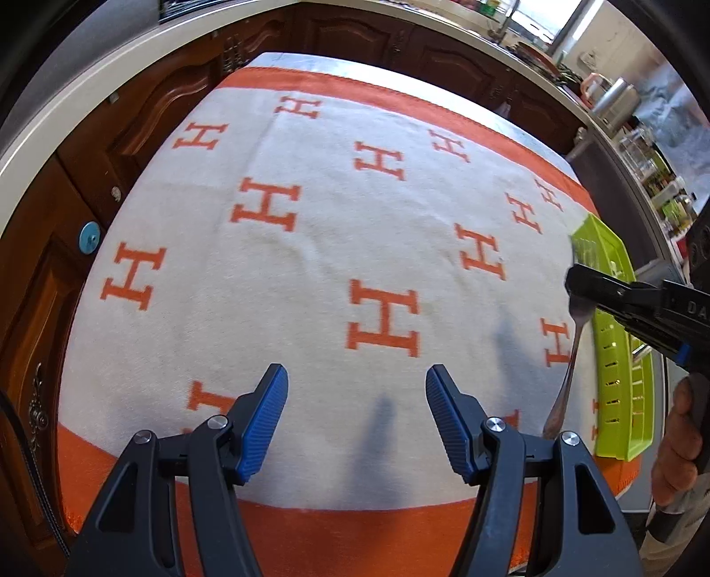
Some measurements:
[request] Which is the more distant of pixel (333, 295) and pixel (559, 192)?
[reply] Pixel (559, 192)
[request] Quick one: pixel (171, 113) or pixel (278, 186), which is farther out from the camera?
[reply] Pixel (171, 113)
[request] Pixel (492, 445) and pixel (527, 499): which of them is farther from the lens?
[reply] Pixel (527, 499)
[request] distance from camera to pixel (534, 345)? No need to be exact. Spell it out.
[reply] One hundred ninety-two millimetres
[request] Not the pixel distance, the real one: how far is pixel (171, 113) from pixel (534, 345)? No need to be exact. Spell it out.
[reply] Five hundred forty millimetres
